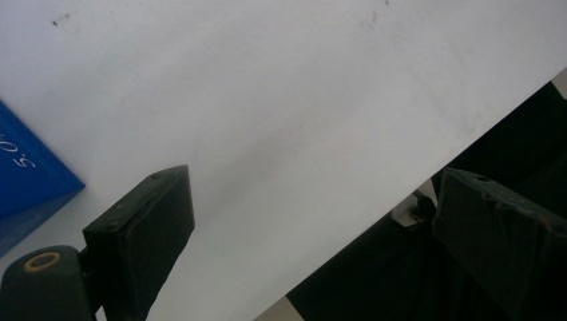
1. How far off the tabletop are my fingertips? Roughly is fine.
Around 3 inches
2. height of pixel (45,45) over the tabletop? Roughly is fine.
Around 0 inches
